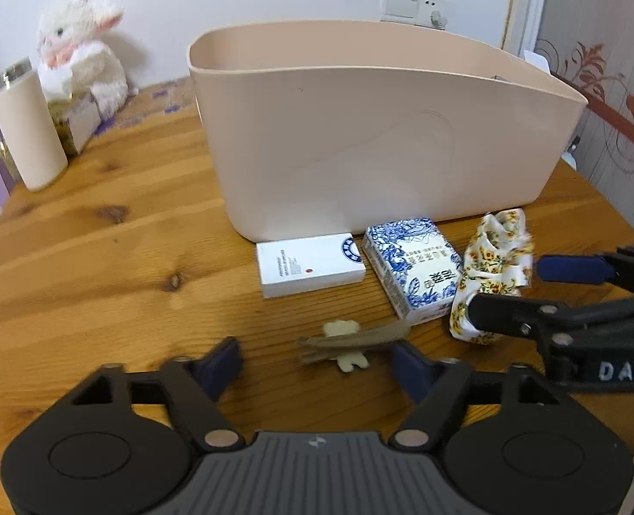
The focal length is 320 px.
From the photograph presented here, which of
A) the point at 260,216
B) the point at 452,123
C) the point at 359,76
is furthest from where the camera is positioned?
the point at 260,216

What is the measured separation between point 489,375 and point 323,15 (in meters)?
0.65

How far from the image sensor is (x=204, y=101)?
0.13 meters

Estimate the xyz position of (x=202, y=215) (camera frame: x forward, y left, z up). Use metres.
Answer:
(0.230, 0.085, 0.031)

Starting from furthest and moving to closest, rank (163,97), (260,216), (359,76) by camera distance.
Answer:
1. (163,97)
2. (260,216)
3. (359,76)

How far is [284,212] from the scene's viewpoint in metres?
0.18

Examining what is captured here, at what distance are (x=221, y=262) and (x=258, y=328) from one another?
5.5 cm

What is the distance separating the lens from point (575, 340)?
0.249 feet

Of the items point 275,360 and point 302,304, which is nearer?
point 275,360

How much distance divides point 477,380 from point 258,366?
0.350 ft

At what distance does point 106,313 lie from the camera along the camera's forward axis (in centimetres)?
17.1

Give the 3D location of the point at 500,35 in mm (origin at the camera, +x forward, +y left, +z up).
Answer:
(608, -489, 598)

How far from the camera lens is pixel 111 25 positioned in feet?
1.05

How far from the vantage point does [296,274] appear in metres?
0.18

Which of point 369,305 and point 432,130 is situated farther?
point 369,305

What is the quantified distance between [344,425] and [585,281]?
17.9 cm

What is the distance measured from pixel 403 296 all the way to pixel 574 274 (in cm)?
12.7

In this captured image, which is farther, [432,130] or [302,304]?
[302,304]

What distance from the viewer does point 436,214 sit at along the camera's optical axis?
0.691 feet

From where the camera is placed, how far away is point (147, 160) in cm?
28.9

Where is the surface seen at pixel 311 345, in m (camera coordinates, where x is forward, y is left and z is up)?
(0.157, 0.003, -0.044)

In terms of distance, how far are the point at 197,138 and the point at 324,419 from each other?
30.2 cm

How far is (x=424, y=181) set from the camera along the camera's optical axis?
180 mm
